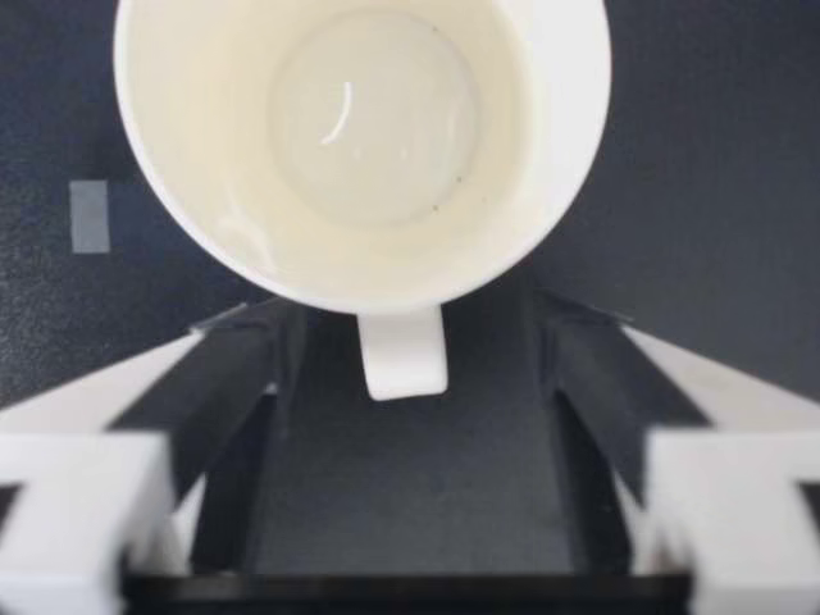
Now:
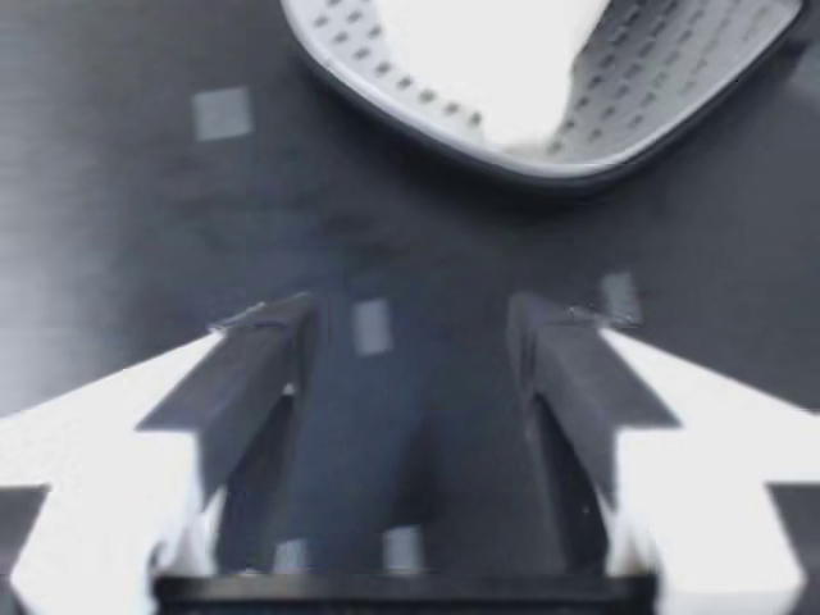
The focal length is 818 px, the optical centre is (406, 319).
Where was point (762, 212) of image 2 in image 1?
out of view
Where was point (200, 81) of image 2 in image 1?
out of view
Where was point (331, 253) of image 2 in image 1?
out of view
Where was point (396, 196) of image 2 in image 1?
out of view
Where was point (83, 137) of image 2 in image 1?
out of view
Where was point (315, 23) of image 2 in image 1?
out of view
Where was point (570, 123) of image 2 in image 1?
out of view
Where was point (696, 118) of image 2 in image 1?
out of view
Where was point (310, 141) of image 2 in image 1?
out of view
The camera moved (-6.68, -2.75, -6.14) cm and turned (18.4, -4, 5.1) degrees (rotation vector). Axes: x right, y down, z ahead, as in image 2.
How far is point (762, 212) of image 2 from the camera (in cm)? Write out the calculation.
Match in image 1: out of view, so can't triangulate
Estimated depth ≈ 29.7 cm
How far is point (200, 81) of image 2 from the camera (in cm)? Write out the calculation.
Match in image 1: out of view, so can't triangulate
Estimated depth ≈ 31.2 cm
